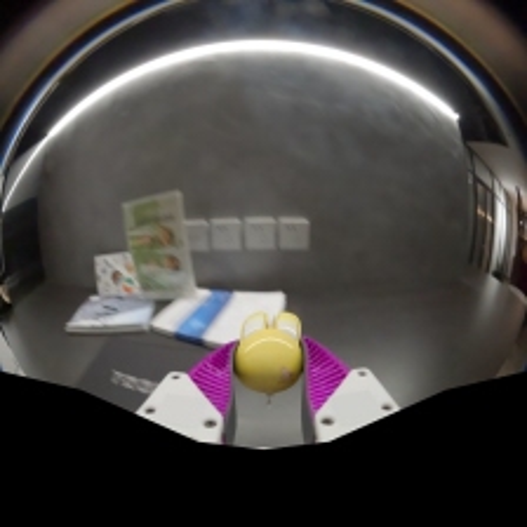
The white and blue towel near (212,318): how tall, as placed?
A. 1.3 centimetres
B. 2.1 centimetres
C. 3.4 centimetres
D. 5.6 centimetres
C.
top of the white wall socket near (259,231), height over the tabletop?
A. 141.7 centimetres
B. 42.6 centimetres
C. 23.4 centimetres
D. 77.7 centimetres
C.
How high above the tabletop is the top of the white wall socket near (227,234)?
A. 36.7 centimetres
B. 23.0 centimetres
B.
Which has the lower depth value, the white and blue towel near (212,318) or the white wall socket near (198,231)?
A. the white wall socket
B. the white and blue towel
B.
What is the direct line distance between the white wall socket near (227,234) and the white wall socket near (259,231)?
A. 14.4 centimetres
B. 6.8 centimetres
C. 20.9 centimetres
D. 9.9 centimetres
D.
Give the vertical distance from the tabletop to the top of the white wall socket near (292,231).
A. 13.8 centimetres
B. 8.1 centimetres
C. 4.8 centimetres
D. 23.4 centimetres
D.
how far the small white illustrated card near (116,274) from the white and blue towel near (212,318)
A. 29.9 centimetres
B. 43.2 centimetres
B.
